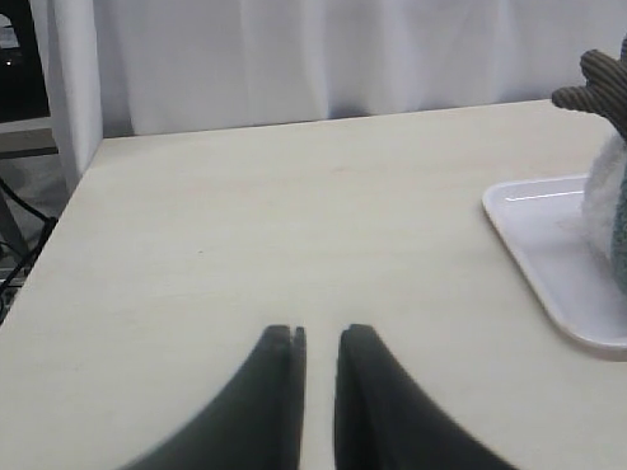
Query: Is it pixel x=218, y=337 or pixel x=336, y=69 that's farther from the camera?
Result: pixel x=336, y=69
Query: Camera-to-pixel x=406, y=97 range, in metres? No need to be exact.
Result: 0.69
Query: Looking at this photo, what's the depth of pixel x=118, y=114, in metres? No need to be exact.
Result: 0.70
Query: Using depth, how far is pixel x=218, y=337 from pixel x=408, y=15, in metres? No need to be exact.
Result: 0.40
